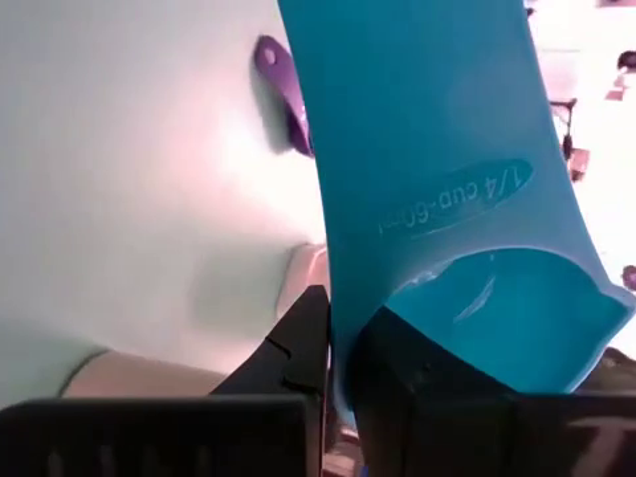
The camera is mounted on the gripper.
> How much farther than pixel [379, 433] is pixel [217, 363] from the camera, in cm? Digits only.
25
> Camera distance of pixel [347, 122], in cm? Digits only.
9
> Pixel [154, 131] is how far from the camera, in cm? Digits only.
22
